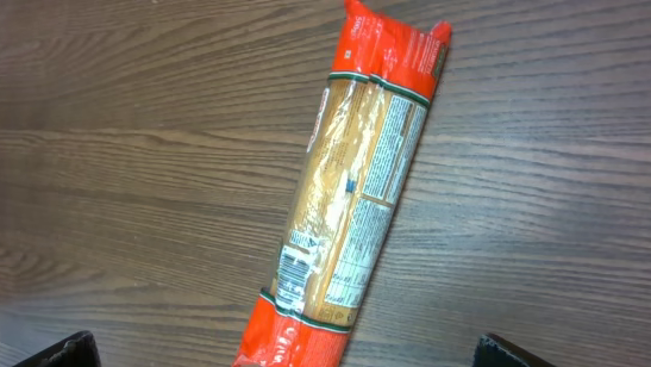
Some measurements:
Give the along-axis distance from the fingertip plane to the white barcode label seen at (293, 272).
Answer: Estimated 17.3 cm.
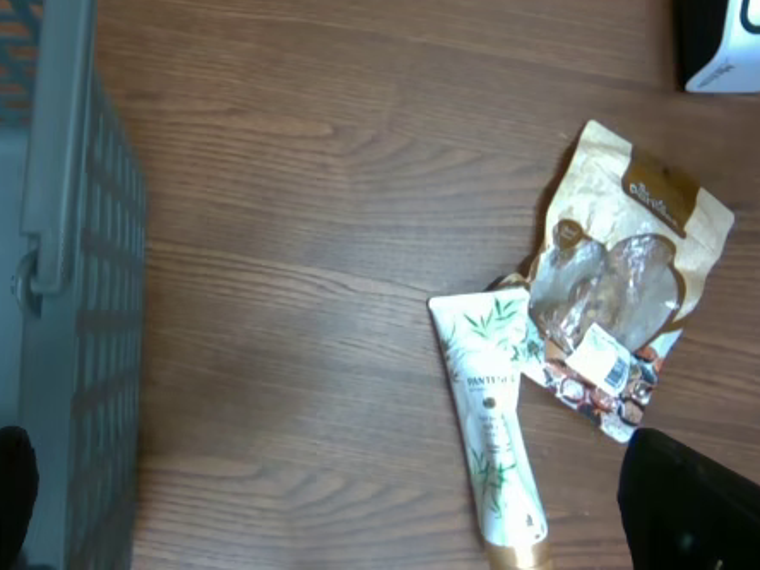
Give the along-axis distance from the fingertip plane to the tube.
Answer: Estimated 28.9 cm.
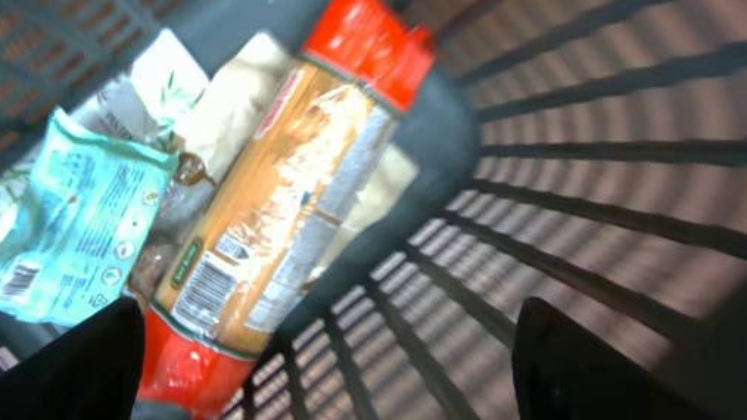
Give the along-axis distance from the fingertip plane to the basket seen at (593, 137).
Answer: Estimated 15.0 cm.
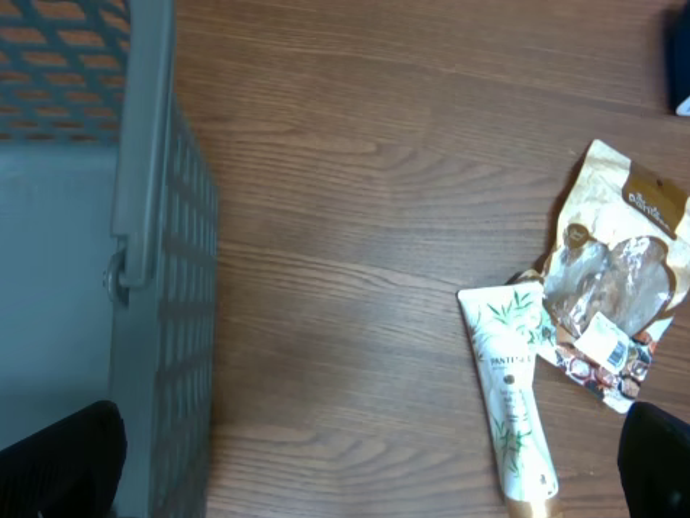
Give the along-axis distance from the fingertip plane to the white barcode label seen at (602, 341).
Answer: Estimated 28.6 cm.
